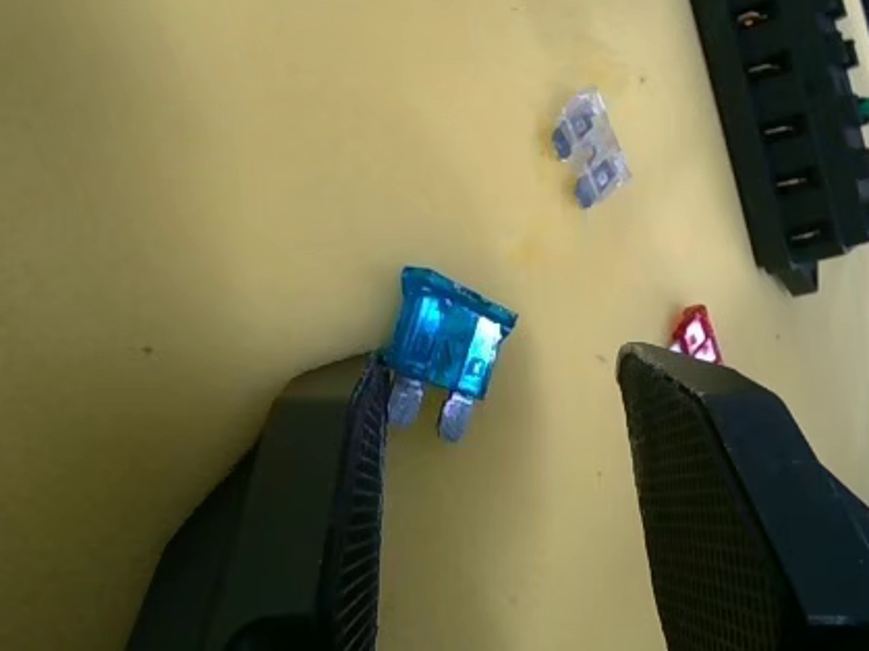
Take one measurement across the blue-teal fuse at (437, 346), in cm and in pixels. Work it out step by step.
True size ≈ 1.9 cm
Edges: (405, 423), (462, 288)
Size in the image = √((462 − 405)² + (423 − 288)²) = 147 px
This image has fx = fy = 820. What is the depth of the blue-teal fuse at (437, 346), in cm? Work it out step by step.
Distance from the camera = focal length × true size / size in the image = 820 × 1.9 / 147 = 10.6 cm
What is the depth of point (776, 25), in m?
0.218
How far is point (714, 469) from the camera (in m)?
0.069
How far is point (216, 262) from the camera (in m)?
0.085
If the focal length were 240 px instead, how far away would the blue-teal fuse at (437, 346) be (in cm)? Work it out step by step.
Distance from the camera = focal length × true size / size in the image = 240 × 1.9 / 147 = 3.1 cm
